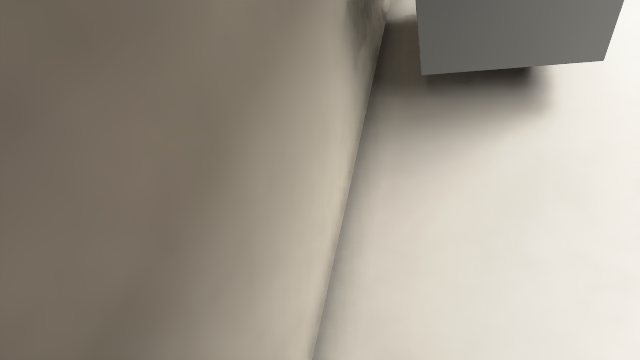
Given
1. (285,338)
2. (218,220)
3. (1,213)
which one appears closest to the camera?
(1,213)

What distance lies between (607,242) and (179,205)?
42.3cm

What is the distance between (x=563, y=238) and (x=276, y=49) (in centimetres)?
35.6

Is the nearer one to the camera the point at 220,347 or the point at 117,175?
the point at 117,175

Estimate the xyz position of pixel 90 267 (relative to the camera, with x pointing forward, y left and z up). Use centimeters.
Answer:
(15.7, 9.4, -3.6)

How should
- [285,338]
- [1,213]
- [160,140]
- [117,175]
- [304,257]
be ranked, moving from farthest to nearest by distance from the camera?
[304,257]
[285,338]
[160,140]
[117,175]
[1,213]

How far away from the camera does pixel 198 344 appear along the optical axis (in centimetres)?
22.4

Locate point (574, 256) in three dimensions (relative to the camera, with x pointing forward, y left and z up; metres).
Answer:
(0.398, -0.264, -0.079)

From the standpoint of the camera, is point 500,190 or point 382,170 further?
point 382,170

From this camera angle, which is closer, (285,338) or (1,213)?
(1,213)

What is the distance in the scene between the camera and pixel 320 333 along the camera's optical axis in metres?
0.42

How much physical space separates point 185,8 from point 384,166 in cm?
37.7

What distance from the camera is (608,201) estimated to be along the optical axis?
42.5 cm

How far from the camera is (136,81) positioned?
17.9cm

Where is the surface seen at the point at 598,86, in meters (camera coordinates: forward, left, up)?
(0.531, -0.384, 0.129)

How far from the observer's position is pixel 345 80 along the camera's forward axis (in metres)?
0.51

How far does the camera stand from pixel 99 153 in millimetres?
161

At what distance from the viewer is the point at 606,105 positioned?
0.51 meters

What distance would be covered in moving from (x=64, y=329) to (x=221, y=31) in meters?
0.18

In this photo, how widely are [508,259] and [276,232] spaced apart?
0.26 m

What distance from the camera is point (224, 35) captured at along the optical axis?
245mm

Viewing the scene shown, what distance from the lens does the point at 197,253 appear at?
0.22 m

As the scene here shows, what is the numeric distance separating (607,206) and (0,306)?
1.688ft
